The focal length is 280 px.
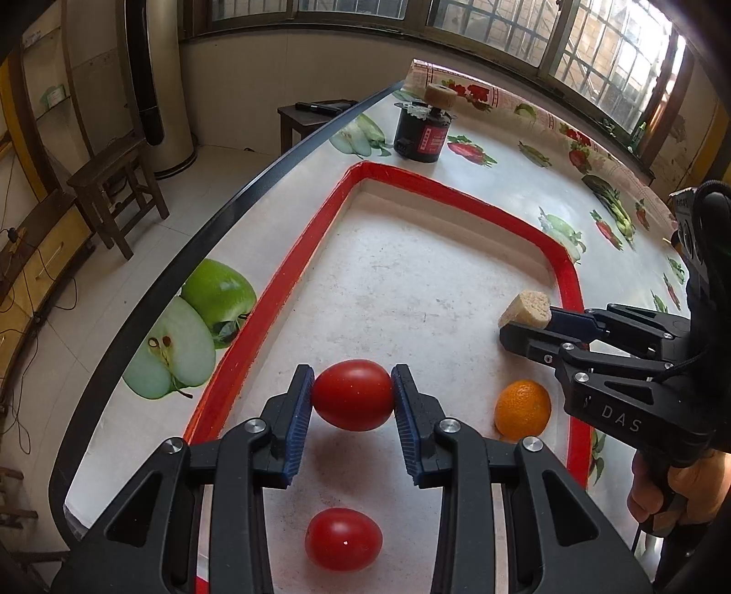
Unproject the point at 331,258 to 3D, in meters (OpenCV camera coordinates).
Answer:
(-0.014, -0.028, 0.189)

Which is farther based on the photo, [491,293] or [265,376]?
[491,293]

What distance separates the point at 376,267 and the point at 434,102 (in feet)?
0.67

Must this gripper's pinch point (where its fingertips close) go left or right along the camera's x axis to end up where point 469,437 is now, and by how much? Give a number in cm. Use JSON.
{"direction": "right", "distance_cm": 3.4}

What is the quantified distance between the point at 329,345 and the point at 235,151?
76.08 inches

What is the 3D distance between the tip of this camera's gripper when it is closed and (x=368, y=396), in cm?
2.7

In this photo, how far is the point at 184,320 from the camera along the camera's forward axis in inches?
5.29

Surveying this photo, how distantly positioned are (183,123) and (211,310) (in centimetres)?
186.1

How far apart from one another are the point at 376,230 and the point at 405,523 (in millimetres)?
194

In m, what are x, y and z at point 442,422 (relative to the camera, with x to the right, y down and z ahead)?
(0.027, 0.037, 0.075)

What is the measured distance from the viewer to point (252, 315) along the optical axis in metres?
0.12

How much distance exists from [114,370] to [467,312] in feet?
0.74

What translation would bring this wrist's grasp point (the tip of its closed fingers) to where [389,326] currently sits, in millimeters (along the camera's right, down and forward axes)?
(23, -19, 35)

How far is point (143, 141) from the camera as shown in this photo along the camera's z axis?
33.79 inches

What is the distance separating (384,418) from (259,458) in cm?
5.9

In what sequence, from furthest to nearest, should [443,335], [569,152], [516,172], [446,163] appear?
[569,152], [516,172], [446,163], [443,335]

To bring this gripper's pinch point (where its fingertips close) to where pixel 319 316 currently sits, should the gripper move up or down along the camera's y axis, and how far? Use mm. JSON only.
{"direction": "up", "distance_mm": 25}

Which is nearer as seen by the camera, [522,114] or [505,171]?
[505,171]

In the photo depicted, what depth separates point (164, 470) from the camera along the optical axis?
52mm

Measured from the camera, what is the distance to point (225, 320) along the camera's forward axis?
5.84 inches

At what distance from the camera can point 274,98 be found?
1.24 metres

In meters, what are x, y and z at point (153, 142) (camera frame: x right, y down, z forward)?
(-1.187, -0.943, 1.184)

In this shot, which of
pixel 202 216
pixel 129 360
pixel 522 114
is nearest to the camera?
pixel 129 360

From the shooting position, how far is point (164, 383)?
119 mm

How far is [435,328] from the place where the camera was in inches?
6.66

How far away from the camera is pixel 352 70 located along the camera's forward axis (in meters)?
1.02
